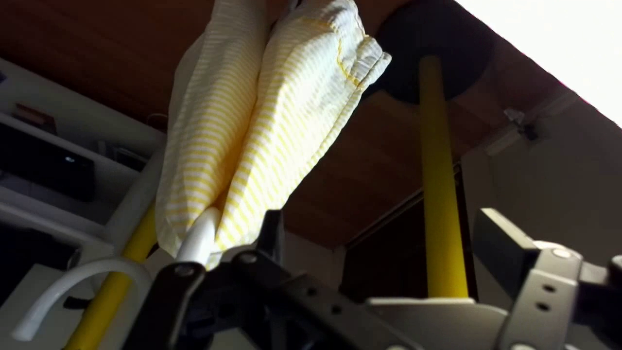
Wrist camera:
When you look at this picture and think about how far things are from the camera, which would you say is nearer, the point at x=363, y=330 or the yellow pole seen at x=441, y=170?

That would be the point at x=363, y=330.

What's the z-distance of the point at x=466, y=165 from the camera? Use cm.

Roughly 133.3 centimetres.

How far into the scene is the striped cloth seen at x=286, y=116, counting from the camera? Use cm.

Roughly 28.6 centimetres.

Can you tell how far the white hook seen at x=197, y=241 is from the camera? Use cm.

Estimated at 21.9 centimetres.

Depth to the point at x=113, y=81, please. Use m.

Roughly 1.430 metres.

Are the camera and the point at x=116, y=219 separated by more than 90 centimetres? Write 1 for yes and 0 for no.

1

